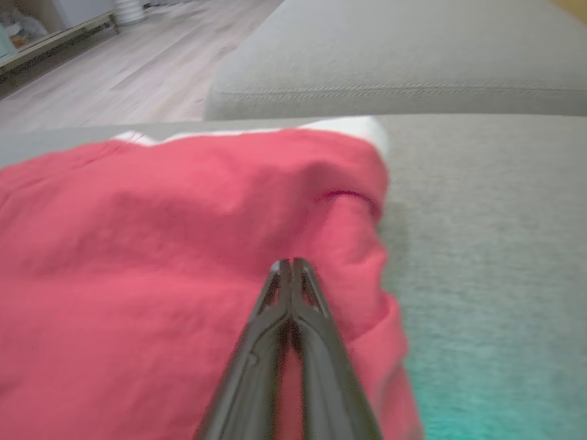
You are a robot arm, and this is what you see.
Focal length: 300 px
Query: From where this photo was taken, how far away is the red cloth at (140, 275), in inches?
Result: That's 4.1 inches.
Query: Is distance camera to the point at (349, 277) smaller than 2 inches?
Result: No
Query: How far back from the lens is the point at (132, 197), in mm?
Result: Close to 108 millimetres.
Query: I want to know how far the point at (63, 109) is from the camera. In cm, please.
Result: Approximately 138.8 centimetres.
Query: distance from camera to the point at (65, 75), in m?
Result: Looks like 1.804 metres.
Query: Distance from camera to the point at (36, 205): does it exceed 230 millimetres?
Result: No
